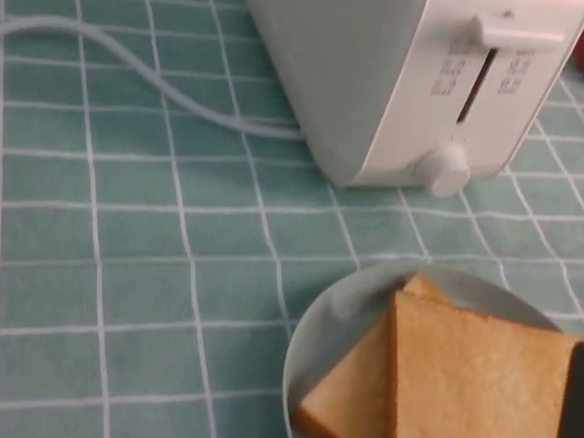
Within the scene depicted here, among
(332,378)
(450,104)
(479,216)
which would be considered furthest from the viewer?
(479,216)

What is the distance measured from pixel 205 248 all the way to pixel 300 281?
0.056 metres

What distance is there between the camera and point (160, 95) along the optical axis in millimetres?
526

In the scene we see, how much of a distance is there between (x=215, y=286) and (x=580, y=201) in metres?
0.303

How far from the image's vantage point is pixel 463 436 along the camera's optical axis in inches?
14.99

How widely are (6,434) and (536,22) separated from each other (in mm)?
325

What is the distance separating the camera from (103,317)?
408mm

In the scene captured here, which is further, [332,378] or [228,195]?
[228,195]

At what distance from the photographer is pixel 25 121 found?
47.2 centimetres

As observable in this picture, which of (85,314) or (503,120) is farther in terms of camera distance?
(503,120)

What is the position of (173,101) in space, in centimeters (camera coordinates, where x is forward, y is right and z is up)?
(52.4, -7.4, 7.4)

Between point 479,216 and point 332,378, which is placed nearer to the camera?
point 332,378

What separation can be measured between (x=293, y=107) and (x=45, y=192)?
6.37 inches

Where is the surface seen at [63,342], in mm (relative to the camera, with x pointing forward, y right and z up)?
(391, -105, -57)

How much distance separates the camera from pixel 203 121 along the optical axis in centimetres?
52.4

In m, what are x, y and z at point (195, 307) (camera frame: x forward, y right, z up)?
(0.430, -0.049, -0.045)

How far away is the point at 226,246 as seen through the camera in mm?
465

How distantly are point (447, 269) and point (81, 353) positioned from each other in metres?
0.214

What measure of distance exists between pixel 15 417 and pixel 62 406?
0.020 metres

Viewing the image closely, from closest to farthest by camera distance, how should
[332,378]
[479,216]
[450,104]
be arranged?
[332,378]
[450,104]
[479,216]

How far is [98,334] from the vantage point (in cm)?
40.0

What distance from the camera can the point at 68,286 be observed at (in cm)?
41.2

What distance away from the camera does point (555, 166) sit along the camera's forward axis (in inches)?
24.78
